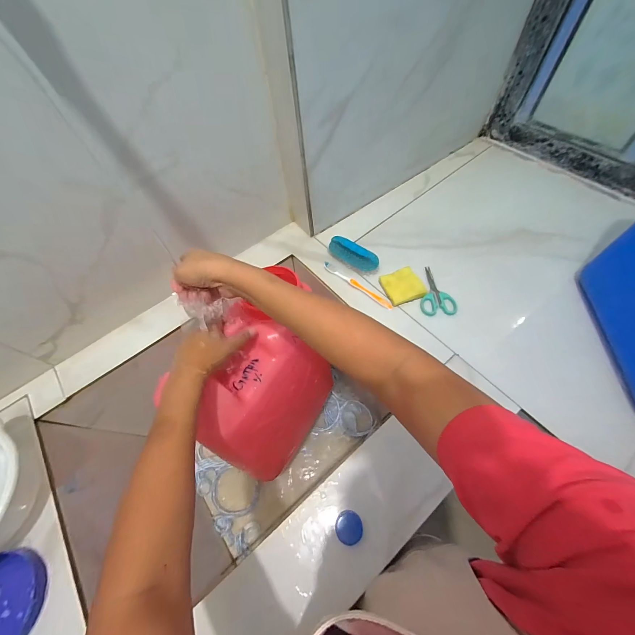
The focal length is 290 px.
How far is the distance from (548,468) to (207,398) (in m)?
0.385

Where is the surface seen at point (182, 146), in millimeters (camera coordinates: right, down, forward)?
(-224, -283, 473)

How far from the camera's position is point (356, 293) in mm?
596

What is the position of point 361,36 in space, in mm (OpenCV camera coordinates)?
(66, -424, 431)

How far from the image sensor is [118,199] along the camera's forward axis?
446 mm

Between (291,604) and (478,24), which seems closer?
(291,604)

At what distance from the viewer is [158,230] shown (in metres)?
0.496

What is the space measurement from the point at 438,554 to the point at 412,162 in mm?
791

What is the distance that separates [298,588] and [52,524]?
0.378 metres

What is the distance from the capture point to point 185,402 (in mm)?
333

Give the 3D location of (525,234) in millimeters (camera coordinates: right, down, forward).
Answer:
(448, -178, 616)

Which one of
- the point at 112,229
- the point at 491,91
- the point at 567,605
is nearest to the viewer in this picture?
the point at 567,605

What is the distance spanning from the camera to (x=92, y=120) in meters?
0.377

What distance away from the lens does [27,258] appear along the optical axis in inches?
17.36

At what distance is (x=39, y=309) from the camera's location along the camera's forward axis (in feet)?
1.601

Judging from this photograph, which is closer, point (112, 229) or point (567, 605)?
point (567, 605)

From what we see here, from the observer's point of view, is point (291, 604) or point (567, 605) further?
point (291, 604)

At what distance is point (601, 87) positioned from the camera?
0.609 m

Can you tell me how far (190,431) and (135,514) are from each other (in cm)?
8.8

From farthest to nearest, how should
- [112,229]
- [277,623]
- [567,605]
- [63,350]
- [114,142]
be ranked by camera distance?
[63,350] → [112,229] → [114,142] → [277,623] → [567,605]

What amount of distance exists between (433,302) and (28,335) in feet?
2.446

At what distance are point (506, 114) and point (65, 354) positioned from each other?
3.847 ft

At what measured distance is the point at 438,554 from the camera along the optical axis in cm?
32.5
